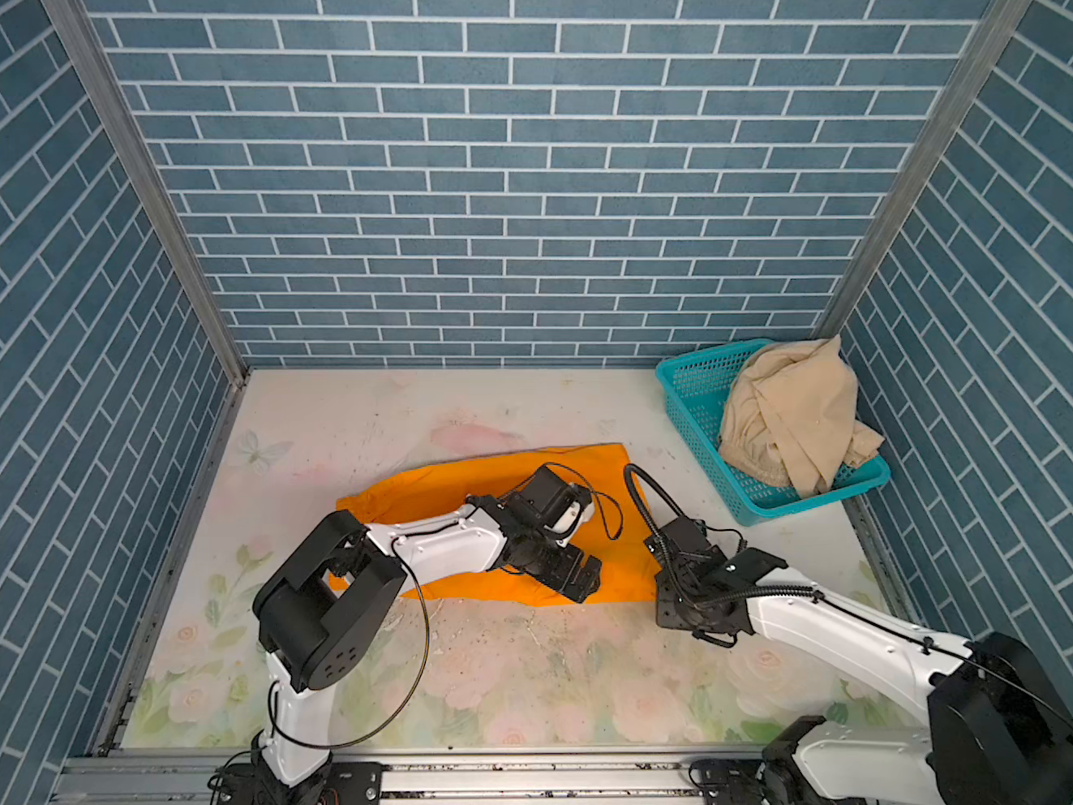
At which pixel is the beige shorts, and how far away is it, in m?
(791, 411), 1.023 m
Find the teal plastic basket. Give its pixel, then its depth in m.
(695, 385), 1.167 m
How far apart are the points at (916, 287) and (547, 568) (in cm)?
75.1
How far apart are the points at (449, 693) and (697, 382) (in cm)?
72.6
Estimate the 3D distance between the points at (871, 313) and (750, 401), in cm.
28.3
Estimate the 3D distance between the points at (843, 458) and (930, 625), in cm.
28.3
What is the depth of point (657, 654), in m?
0.87
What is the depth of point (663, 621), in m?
0.79
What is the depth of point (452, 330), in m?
1.21
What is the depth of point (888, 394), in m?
1.03
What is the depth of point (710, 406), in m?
1.19
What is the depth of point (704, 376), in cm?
115.6
